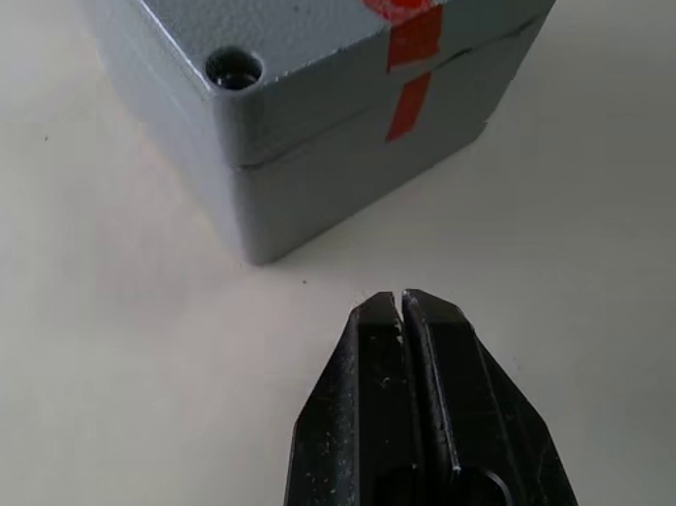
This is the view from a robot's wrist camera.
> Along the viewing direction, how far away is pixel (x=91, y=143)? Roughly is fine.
The depth is 5 inches.
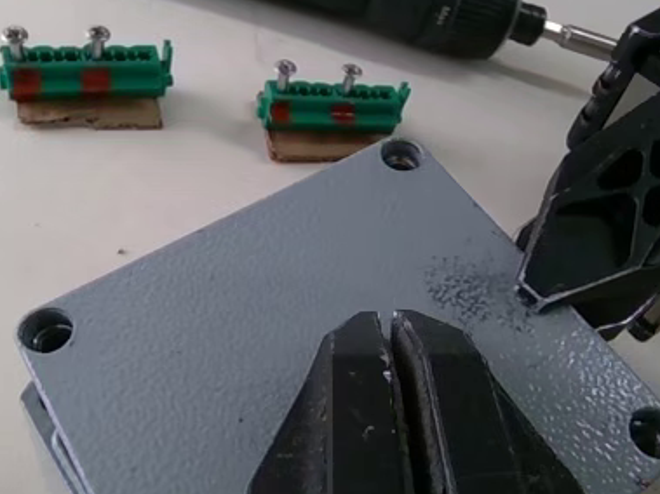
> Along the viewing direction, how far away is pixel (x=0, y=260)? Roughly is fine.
The depth is 7 inches.
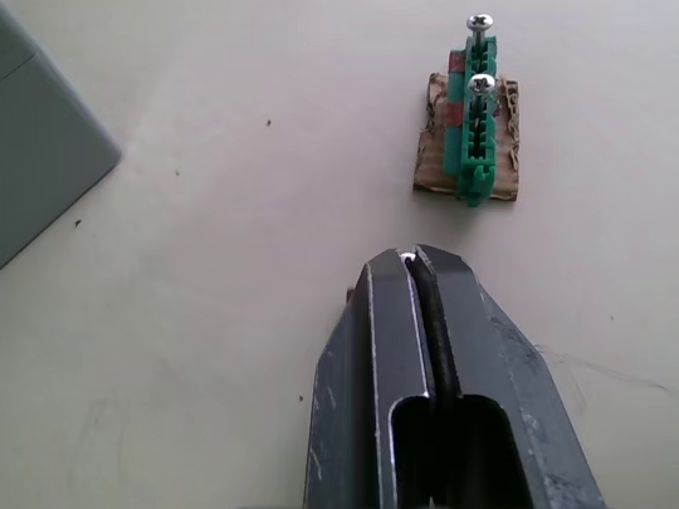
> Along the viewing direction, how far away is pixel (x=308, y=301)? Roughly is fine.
The depth is 5 inches.
